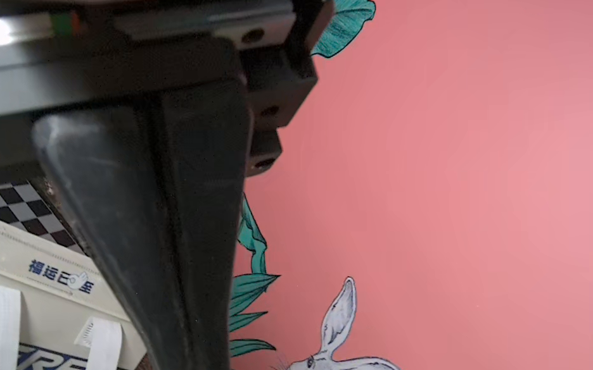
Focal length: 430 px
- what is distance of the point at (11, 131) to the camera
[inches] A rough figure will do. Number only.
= 3
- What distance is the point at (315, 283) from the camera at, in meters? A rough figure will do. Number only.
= 0.68
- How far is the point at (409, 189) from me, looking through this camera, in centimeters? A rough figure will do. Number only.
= 64
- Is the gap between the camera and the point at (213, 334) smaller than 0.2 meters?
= yes
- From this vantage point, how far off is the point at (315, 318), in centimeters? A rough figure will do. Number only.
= 66
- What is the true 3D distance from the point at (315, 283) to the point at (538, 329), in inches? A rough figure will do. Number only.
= 11
